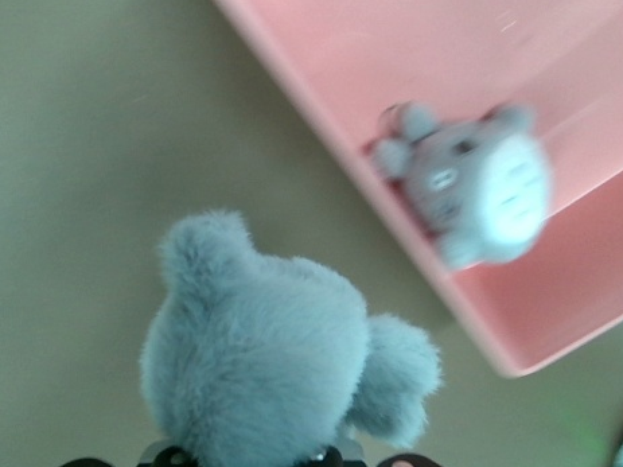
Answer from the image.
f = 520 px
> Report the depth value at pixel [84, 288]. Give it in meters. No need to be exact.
Around 0.37 meters.
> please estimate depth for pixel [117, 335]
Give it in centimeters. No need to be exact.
Around 39 centimeters.
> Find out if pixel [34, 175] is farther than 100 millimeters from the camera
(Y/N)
Y.
